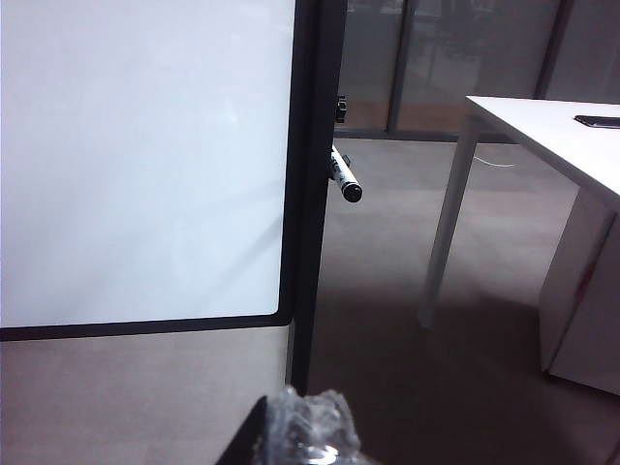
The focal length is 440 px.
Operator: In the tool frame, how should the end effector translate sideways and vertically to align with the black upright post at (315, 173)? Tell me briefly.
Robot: You'd move 0.3 centimeters right and 7.6 centimeters down.
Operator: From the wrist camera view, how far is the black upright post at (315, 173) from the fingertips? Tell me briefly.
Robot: I'd put it at 30.0 centimeters.
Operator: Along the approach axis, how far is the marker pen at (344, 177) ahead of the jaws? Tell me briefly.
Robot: Close to 26.1 centimeters.
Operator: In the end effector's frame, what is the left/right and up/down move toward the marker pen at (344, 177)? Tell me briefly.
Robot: Move 2.7 centimeters right and 6.6 centimeters down.
